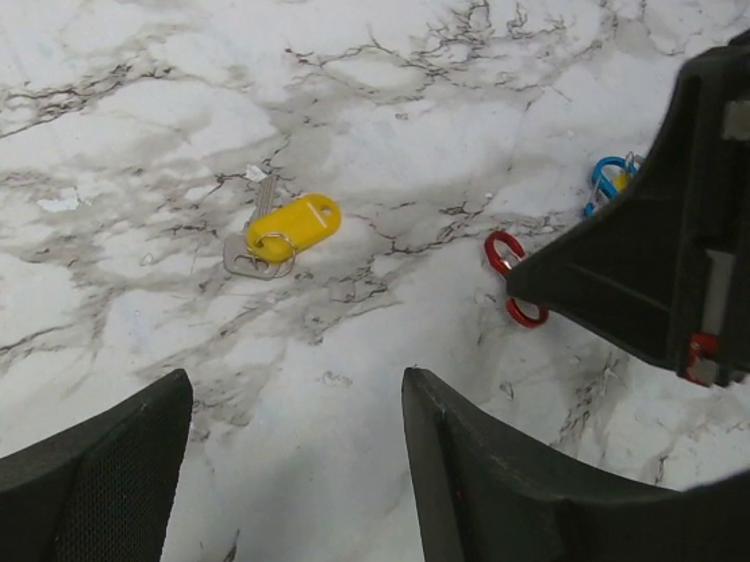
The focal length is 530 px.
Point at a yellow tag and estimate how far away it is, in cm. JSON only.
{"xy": [307, 220], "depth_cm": 24.1}
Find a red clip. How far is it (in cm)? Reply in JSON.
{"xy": [499, 237], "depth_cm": 26.6}
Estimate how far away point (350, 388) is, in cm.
22.1
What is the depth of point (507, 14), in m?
0.338
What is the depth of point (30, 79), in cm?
24.0
